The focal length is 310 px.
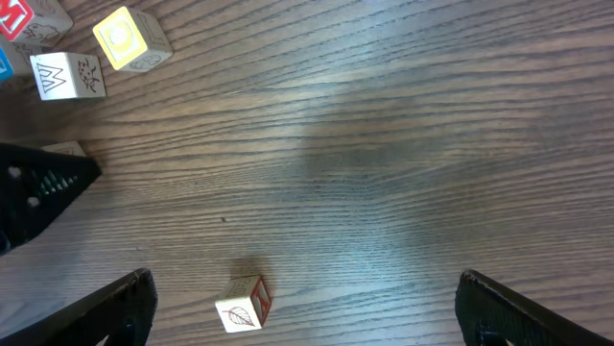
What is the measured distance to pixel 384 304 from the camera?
24.9 cm

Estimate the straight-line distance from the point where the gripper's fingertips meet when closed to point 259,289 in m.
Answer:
0.171

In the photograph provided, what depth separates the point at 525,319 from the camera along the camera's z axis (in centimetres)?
6.6

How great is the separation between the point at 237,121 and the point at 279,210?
0.244 ft

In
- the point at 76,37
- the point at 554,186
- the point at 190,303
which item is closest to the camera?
the point at 554,186

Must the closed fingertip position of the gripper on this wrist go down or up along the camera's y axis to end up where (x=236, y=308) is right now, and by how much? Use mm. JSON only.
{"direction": "down", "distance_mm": 69}

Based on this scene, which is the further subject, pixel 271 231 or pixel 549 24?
pixel 271 231

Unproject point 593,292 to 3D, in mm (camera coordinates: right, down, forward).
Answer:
(203, 85, 217)

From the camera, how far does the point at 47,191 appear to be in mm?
211

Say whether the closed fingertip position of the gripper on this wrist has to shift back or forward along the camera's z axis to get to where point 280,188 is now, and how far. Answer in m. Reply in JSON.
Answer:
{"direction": "forward", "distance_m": 0.143}

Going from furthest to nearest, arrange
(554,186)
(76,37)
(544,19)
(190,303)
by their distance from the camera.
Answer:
(190,303) → (76,37) → (554,186) → (544,19)

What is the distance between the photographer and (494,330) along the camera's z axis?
0.079 metres

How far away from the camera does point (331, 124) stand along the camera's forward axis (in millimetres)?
219

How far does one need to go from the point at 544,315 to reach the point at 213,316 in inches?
10.83

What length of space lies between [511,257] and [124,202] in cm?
30.9

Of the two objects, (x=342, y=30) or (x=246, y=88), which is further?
(x=246, y=88)

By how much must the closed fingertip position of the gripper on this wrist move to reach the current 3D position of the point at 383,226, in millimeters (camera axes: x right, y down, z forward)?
(59, 6, 137)

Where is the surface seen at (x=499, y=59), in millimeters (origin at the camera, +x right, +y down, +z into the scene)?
(120, -69, 190)

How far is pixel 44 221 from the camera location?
19.5 cm

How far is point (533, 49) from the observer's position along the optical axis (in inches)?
7.31

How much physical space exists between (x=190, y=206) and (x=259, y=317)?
0.104 meters

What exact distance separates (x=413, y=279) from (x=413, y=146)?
0.103 meters

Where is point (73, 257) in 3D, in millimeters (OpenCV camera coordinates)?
(-220, 81, 294)

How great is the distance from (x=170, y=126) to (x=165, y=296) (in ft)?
0.522

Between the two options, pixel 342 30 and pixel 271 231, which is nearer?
pixel 342 30

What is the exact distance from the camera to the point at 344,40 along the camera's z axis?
0.203 meters

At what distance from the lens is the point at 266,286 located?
0.865ft
